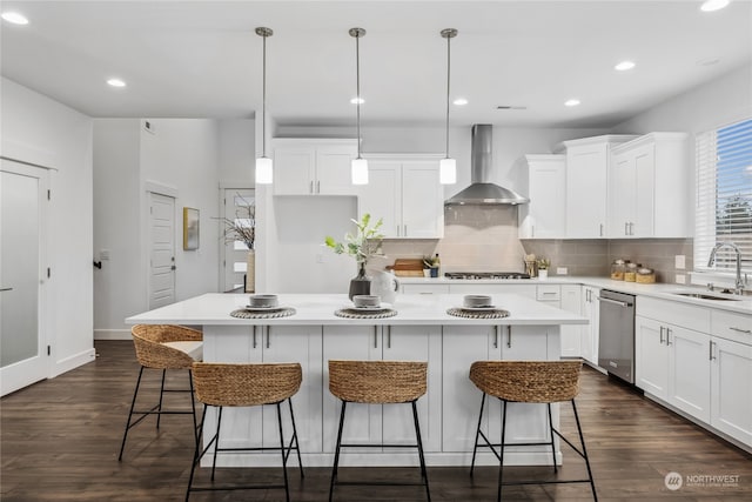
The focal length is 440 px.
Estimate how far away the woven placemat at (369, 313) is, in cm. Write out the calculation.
Edge pixels: (334, 313), (397, 313)
True size ≈ 34.7 cm
Apparent size = 397 - 334 = 63 px
Distance from the camera = focal length × true size / apparent size = 440 × 34.7 / 63 = 242.3 cm
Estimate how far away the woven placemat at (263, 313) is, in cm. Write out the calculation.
Edge pixels: (230, 313), (295, 312)
True size ≈ 36.4 cm
Apparent size = √((295 - 230)² + (313 - 312)²) = 65 px
Distance from the camera = focal length × true size / apparent size = 440 × 36.4 / 65 = 246.4 cm
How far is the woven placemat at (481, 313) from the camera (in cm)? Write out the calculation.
Edge pixels: (446, 313), (509, 313)
True size ≈ 34.6 cm
Apparent size = 509 - 446 = 63 px
Distance from the camera = focal length × true size / apparent size = 440 × 34.6 / 63 = 241.7 cm
